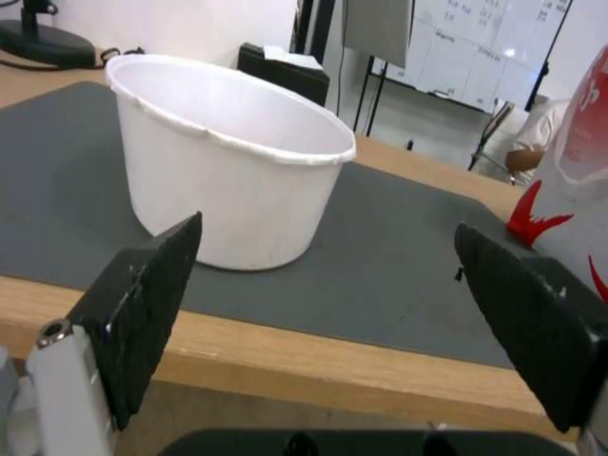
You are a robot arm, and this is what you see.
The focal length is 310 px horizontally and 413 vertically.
depth reading for the bowl at [228, 171]: 21.3 centimetres
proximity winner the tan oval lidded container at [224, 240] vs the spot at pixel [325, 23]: not found
